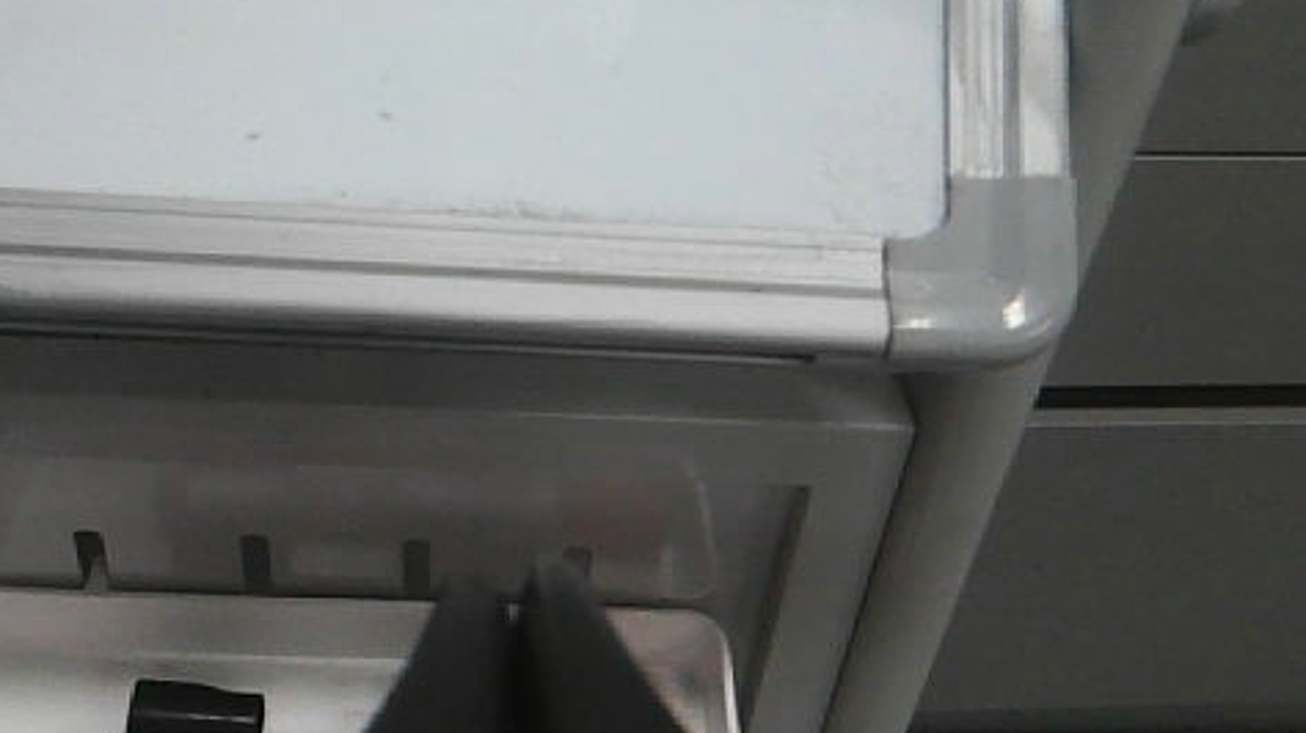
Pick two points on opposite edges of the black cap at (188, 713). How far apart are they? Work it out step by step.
Actual span ≈ 3.2 cm
Edges: (131, 711), (263, 717)
Span in the image = √((263 − 131)² + (717 − 711)²) = 132 px
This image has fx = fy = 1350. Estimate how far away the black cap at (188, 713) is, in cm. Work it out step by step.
Depth = focal length × actual span ÷ span in the image = 1350 × 3.2 ÷ 132 = 32.7 cm
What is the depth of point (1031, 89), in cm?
23.2
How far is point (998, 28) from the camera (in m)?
0.233
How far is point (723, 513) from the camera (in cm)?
33.0
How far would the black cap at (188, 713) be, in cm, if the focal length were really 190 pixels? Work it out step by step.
Depth = focal length × actual span ÷ span in the image = 190 × 3.2 ÷ 132 = 4.6 cm
